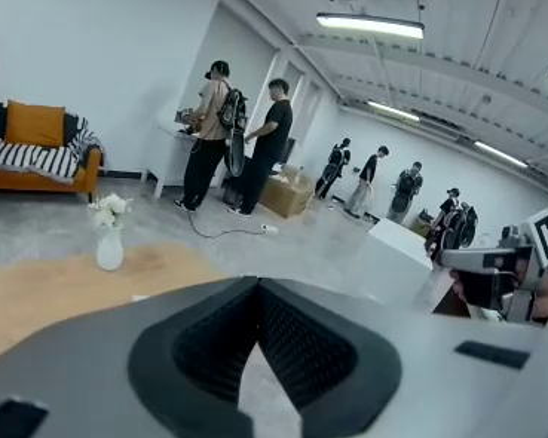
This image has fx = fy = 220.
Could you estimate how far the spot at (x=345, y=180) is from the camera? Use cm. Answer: Somewhere near 556 cm.
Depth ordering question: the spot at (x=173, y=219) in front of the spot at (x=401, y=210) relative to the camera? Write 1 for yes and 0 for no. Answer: 1
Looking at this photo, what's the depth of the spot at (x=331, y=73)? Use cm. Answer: Looks like 440 cm.
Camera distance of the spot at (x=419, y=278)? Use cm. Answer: I'd estimate 212 cm.
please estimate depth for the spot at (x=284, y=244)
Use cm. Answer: I'd say 267 cm.
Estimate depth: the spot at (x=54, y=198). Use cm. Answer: Close to 144 cm.
